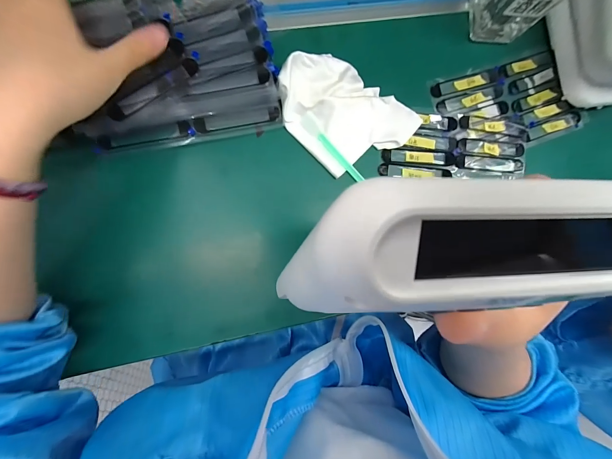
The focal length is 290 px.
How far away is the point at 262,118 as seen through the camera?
0.281m

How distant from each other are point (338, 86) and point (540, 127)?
0.235m

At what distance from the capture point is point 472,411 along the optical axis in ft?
0.633

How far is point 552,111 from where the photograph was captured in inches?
12.59

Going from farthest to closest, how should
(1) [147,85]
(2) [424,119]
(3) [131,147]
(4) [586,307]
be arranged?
(4) [586,307], (2) [424,119], (3) [131,147], (1) [147,85]

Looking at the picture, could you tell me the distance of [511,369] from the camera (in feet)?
0.847

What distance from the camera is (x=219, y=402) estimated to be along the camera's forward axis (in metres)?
0.204

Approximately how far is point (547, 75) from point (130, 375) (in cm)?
79.2

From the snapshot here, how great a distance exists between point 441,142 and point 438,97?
0.168ft

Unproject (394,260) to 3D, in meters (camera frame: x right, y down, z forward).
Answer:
(0.017, 0.006, 0.054)

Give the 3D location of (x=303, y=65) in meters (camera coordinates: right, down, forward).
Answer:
(-0.002, -0.157, 0.274)

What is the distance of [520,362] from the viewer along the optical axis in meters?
0.257

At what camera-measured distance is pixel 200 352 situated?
34.2 centimetres

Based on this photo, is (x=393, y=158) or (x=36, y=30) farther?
(x=393, y=158)

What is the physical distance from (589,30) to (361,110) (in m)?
0.225

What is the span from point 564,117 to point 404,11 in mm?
217

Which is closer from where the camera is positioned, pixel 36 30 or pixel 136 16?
pixel 36 30

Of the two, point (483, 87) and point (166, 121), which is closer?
point (166, 121)

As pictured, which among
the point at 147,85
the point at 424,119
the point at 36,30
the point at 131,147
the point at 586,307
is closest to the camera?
the point at 36,30

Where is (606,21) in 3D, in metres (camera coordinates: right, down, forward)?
(0.270, -0.187, 0.257)

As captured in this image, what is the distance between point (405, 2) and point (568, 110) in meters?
0.220

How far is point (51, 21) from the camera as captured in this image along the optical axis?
18.6 centimetres

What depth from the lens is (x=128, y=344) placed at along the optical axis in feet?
0.866
